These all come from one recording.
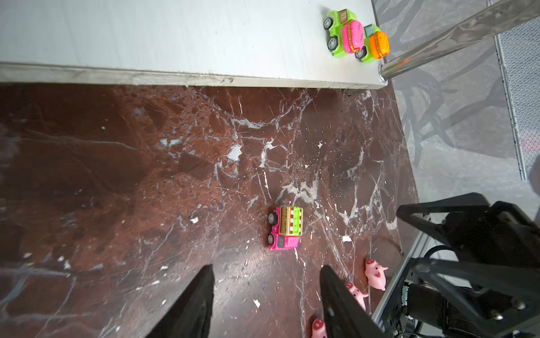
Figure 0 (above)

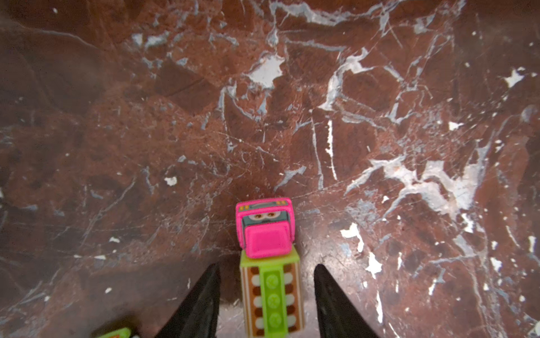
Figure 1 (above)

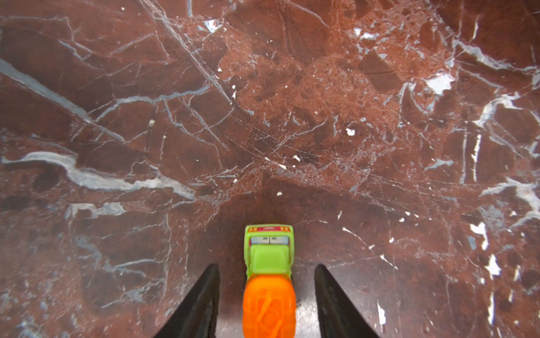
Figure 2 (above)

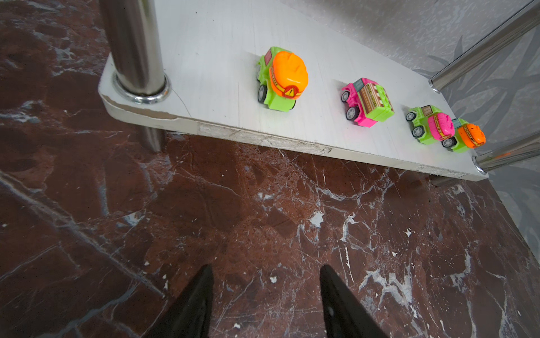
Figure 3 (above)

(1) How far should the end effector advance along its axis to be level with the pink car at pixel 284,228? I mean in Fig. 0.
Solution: 10 cm along the approach axis.
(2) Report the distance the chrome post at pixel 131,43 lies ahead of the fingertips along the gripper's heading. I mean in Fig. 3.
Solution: Estimated 4 cm.
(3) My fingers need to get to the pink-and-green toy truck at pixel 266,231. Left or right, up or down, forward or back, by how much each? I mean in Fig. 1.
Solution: Travel 0 cm left, 3 cm up and 0 cm forward.
